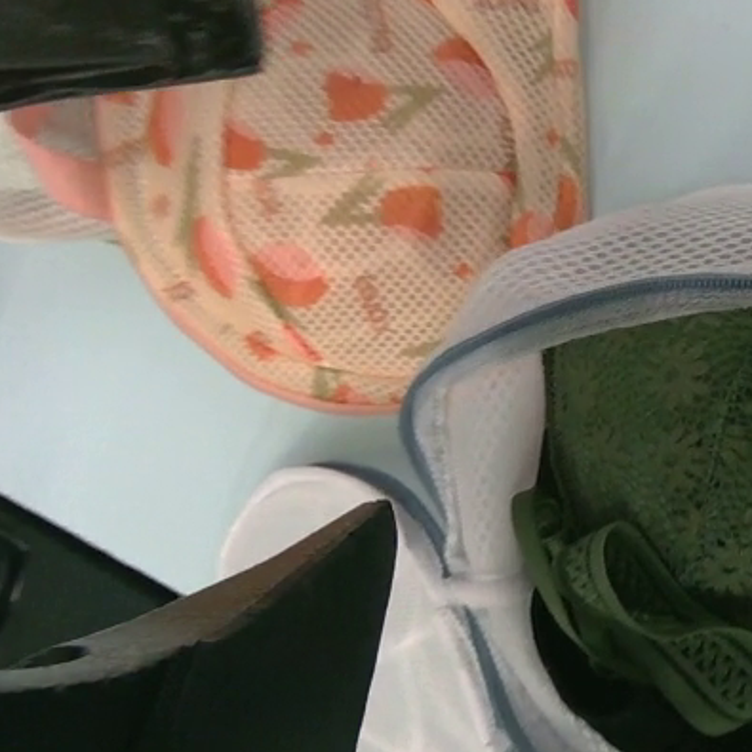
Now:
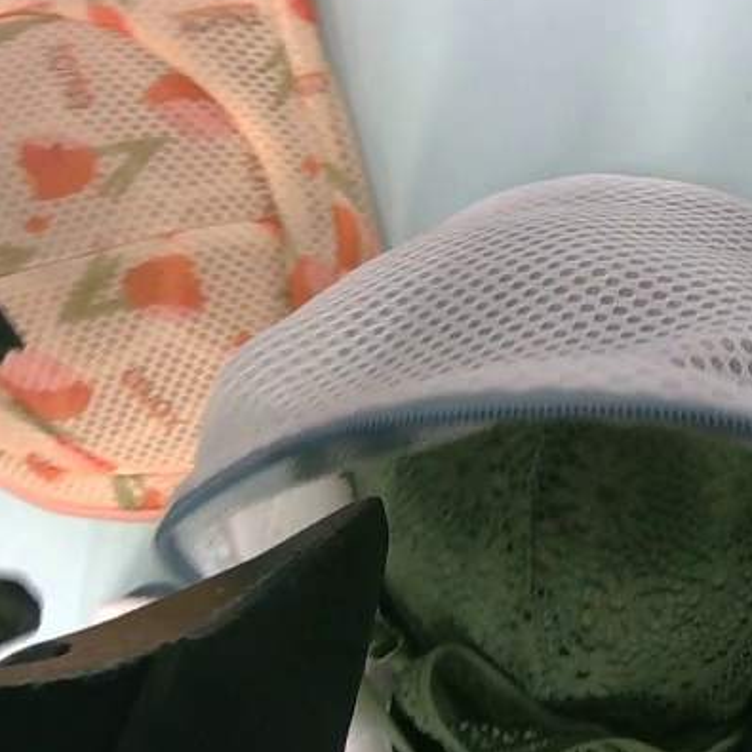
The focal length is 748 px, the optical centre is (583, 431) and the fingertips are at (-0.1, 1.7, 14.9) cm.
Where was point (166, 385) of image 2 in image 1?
[387, 296]
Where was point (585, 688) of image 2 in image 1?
[726, 583]
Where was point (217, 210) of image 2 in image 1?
[470, 157]
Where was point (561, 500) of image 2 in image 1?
out of view
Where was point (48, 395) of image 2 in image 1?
[290, 283]
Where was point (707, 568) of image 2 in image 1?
out of view
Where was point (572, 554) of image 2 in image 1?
[749, 458]
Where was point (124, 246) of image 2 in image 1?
[390, 171]
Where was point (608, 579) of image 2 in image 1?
out of view
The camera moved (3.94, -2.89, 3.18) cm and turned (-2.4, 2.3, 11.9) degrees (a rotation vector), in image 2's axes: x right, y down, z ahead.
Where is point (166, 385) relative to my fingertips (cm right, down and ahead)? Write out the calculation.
In image 1: (387, 296)
Lens distortion: small
Corrected for the turn = (387, 296) rotated by (2.4, -2.3, -11.9) degrees = (326, 309)
Shift in x = 326 - 166 = 160 px
Pixels from centre = 326 - 583 = -257 px
Depth = (focal length * move right - pixels from centre * move ahead) / shift = (748 * 3.94 - (-257) * 3.18) / 160 = (2947.12 - (-817.26)) / 160 = 3764.38 / 160 = 23.5 cm
Right of the camera ≈ -13.2 cm
Down from the camera ≈ -1.5 cm
From the fingertips = (right, down, depth) - fingertips = (-13.2, -1.5, 23.5) - (-0.1, 1.7, 14.9) = (-13.1, -3.2, 8.6) cm
If I closed now, would that point be between the fingertips? no
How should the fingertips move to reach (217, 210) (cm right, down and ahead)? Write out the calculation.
In image 1: (470, 157)
Lens distortion: small
Corrected for the turn = (470, 157) rotated by (2.4, -2.3, -11.9) degrees = (378, 152)
Shift in x = 378 - 217 = 161 px
Pixels from centre = 378 - 583 = -205 px
Depth = (focal length * move right - pixels from centre * move ahead) / shift = (748 * 3.94 - (-205) * 3.18) / 161 = (2947.12 - (-651.9)) / 161 = 3599.02 / 161 = 22.4 cm
Right of the camera ≈ -11.1 cm
Down from the camera ≈ -6.7 cm
From the fingertips = (right, down, depth) - fingertips = (-11.1, -6.7, 22.4) - (-0.1, 1.7, 14.9) = (-11.0, -8.4, 7.5) cm
If I closed now, would that point be between the fingertips? no
